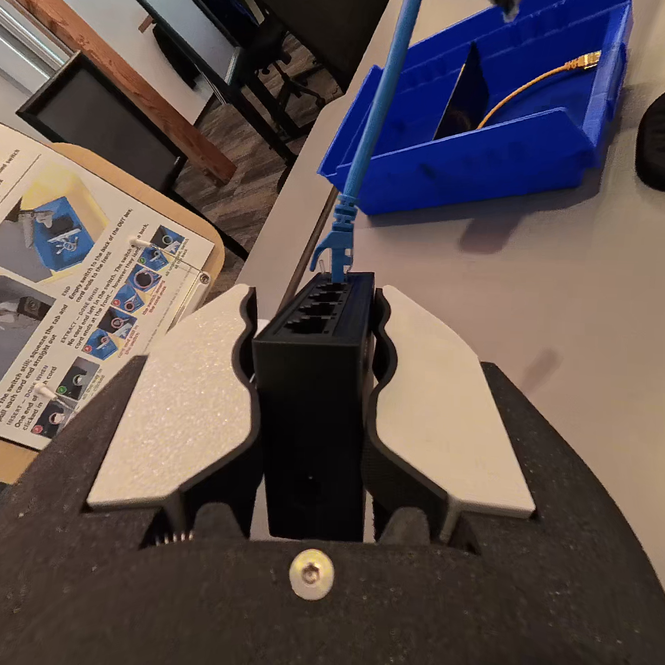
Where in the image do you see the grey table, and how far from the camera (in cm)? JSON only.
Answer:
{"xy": [594, 349], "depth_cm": 30.0}

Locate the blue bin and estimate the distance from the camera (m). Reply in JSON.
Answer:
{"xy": [474, 166], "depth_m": 0.379}

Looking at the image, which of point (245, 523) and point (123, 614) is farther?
point (245, 523)

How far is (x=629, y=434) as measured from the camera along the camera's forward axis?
266 mm

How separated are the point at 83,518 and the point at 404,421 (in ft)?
0.191

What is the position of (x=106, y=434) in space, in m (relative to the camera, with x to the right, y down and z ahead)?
(-0.044, 0.019, 0.072)

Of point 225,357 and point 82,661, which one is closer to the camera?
point 82,661

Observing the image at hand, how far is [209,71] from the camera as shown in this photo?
806 millimetres

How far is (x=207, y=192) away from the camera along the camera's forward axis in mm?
3284

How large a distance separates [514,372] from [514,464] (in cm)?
28.2

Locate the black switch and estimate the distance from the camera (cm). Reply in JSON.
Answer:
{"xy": [314, 388], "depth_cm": 8.4}

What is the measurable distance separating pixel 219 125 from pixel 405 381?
489.8cm

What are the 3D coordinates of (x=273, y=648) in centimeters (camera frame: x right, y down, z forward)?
(-0.7, 3.6, 4.5)

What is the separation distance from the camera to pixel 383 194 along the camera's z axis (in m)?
0.477

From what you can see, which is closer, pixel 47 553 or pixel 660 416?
pixel 47 553

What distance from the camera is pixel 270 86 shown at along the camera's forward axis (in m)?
3.433

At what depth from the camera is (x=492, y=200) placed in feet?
1.394

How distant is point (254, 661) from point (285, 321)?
0.065 meters

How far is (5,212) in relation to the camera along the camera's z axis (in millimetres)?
365

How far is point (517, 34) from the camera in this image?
1.410ft

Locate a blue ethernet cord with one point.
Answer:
(391, 69)
